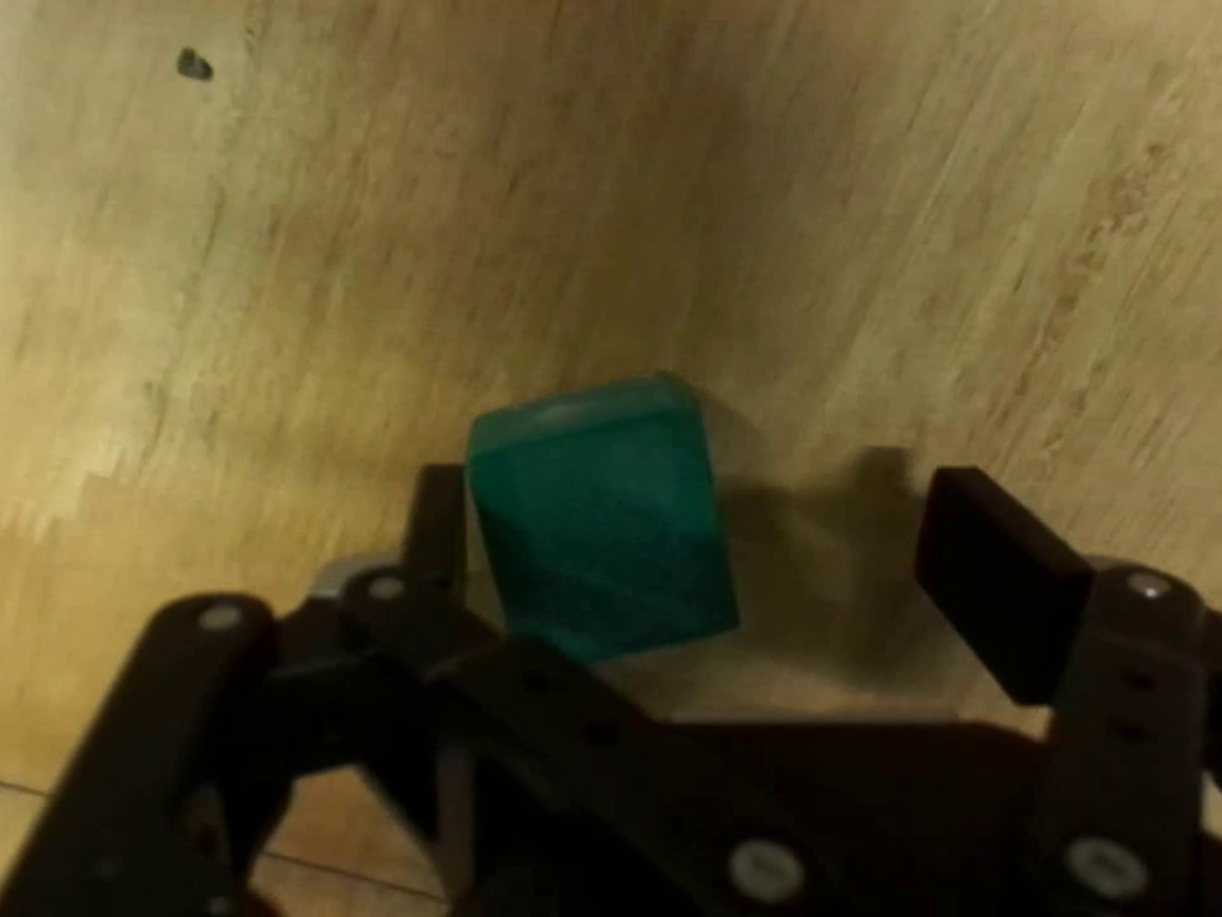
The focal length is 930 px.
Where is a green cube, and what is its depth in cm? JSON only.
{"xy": [601, 522], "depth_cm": 14.9}
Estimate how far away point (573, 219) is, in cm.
16.7
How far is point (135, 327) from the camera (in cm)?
17.1
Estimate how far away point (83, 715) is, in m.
0.188
